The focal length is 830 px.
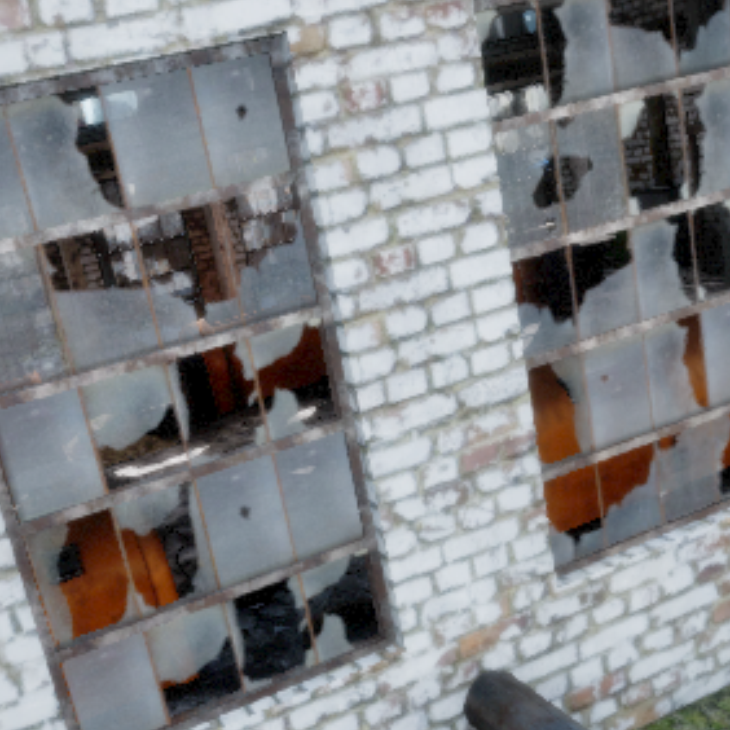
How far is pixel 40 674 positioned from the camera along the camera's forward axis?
576 centimetres

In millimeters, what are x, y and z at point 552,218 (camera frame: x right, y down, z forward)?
(9756, -8005, 49231)

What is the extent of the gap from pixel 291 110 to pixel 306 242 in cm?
100

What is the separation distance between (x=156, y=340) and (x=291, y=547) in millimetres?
26514

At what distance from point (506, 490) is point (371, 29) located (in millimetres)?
3976

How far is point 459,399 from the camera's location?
23.8 feet

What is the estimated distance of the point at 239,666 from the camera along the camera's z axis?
1006cm

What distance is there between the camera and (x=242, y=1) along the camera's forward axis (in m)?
5.92

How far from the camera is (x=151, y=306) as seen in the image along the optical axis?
41.3 metres

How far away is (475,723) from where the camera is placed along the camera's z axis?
7.61m

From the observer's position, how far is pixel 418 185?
6.80 meters

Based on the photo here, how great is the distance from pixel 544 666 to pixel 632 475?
482 cm

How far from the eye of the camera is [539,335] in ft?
75.9

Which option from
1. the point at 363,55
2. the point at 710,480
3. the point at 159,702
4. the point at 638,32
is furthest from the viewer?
the point at 638,32

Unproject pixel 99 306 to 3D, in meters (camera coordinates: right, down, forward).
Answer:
(-7.83, -1.71, 23.31)

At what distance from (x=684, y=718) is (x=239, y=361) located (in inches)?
552

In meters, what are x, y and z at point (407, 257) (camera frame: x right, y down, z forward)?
(0.28, -0.85, 6.84)

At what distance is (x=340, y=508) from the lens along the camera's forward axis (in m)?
14.0

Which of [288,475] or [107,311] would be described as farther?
[107,311]

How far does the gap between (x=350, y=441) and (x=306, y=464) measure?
9.83 meters

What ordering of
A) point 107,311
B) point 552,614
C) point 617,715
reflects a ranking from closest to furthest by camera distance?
point 552,614
point 617,715
point 107,311

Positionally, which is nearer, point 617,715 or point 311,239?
point 311,239

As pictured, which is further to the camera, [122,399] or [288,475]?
[122,399]
